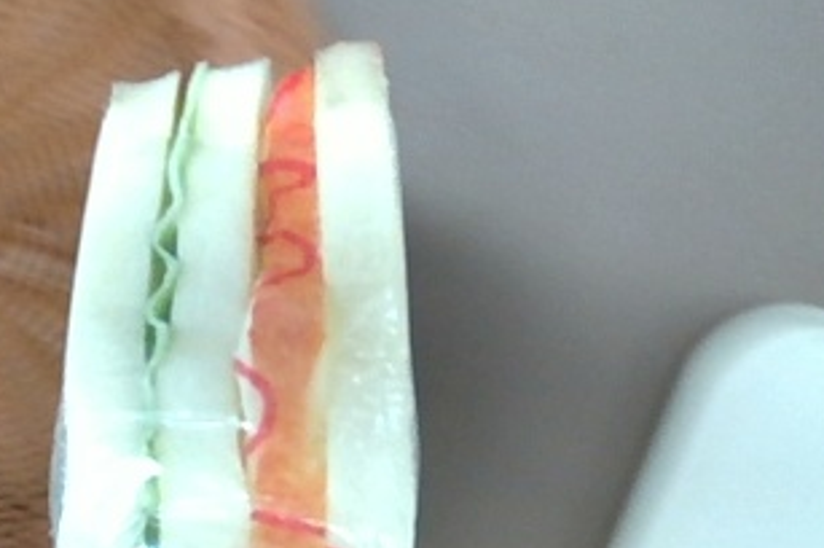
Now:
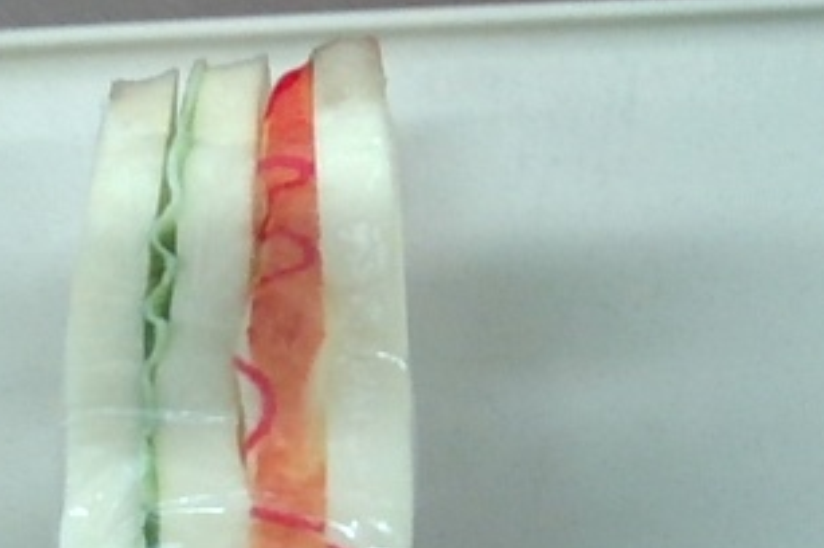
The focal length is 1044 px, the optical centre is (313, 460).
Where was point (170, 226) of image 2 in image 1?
moved
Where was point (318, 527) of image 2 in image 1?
moved
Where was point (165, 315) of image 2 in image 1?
moved
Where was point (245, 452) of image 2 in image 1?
moved
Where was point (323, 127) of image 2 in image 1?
moved
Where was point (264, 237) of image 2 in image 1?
moved
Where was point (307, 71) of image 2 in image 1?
moved
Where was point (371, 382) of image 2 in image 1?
moved
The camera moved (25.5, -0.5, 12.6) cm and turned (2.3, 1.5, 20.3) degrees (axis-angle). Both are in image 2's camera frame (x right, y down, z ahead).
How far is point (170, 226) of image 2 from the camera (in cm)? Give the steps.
Match in image 1: it moved, so can't triangulate
Depth by eye ≈ 14.4 cm
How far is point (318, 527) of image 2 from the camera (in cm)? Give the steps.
Match in image 1: it moved, so can't triangulate
Depth by eye ≈ 13.0 cm
